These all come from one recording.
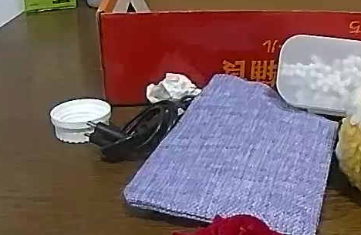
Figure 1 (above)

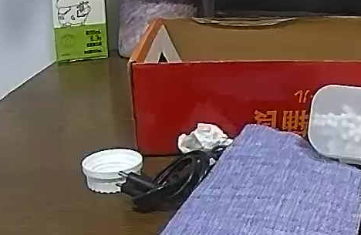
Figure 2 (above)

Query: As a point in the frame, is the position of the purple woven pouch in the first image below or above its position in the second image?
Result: above
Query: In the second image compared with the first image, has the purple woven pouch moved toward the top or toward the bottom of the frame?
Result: toward the bottom
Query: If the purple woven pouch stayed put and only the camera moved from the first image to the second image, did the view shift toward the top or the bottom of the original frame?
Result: the top
